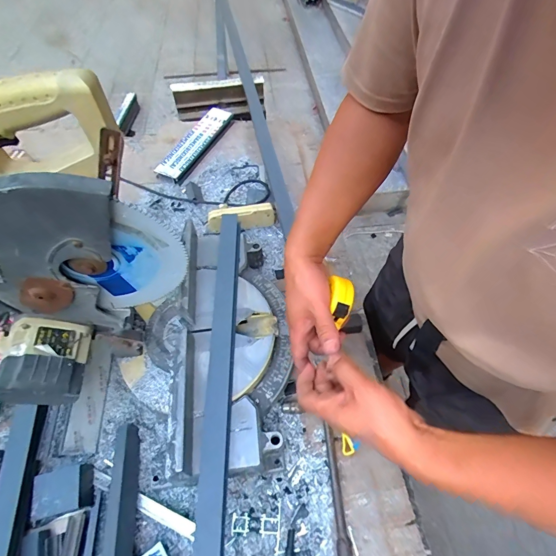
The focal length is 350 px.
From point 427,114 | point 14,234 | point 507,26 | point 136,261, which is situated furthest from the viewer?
point 136,261

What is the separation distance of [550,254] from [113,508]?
0.66 m

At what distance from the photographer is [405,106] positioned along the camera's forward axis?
404 mm

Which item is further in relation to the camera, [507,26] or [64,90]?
[64,90]

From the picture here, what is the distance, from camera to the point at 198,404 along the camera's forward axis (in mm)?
586

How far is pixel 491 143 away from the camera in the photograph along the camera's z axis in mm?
242

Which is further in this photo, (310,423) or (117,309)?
(310,423)

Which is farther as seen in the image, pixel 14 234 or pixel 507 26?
pixel 14 234

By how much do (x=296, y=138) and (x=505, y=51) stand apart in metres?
0.95

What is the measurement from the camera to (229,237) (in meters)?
0.75

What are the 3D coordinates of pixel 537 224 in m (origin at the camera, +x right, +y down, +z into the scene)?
(0.171, -0.035, 0.225)

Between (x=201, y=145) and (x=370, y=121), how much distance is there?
719 mm

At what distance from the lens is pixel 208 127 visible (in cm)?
107.6

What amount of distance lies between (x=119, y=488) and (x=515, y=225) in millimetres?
653

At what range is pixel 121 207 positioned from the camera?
384 mm

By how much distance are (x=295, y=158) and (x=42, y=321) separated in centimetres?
77.8

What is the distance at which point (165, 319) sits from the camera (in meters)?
0.66

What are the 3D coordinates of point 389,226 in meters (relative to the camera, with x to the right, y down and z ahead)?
(0.584, -0.268, 1.808)

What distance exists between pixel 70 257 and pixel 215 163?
69.4 cm

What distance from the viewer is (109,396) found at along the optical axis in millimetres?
657

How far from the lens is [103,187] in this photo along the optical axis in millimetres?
356

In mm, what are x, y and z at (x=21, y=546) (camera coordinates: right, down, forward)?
(-384, 403, 537)

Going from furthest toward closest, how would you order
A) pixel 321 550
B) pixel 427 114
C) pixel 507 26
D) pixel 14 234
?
pixel 321 550 → pixel 14 234 → pixel 427 114 → pixel 507 26
